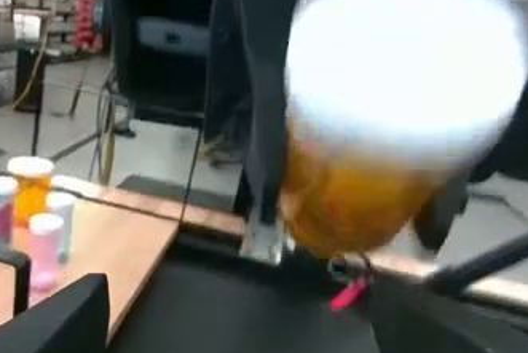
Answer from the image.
Camera frame vertical offset sign from the gripper axis for the cap at column 407, row 50	up
the cap at column 407, row 50 lateral side vs the fingertips	right
